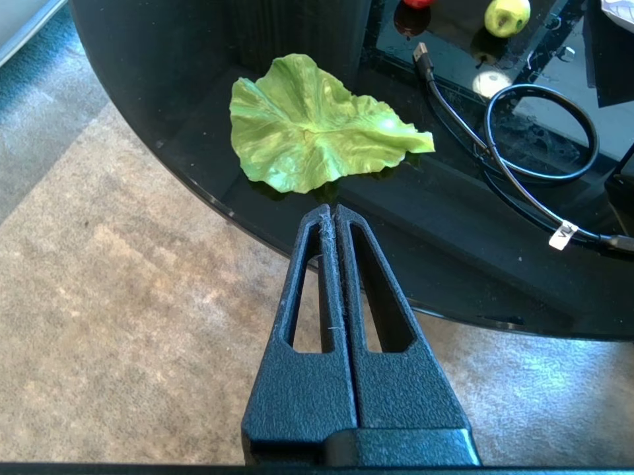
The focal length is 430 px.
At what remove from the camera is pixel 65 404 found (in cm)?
67.7

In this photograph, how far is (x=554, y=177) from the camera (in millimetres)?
341

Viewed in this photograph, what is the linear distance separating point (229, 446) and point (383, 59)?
1.952ft

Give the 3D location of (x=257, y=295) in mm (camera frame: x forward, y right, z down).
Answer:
(744, -106, 101)

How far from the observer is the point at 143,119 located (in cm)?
35.5

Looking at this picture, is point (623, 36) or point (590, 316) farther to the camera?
point (623, 36)

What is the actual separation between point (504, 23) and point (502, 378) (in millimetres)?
564

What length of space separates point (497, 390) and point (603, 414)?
0.547 ft

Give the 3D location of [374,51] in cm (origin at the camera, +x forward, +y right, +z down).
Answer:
(38.6, 5.0, -16.6)

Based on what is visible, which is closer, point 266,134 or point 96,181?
point 266,134

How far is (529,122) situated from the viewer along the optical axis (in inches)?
14.31

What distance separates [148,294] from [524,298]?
2.027 ft

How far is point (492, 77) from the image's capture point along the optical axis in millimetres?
379

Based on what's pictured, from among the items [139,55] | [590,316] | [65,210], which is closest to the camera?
[590,316]

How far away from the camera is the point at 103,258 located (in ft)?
2.485

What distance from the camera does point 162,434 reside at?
0.663 m

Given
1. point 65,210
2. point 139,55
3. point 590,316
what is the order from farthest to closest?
point 65,210, point 139,55, point 590,316

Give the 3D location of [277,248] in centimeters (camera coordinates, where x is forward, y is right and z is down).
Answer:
(32.3, -3.1, 0.8)

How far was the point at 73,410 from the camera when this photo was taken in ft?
2.212

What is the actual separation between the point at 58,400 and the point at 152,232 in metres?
0.320

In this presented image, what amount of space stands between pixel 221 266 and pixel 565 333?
0.569m

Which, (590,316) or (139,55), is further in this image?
(139,55)

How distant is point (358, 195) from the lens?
0.336 meters
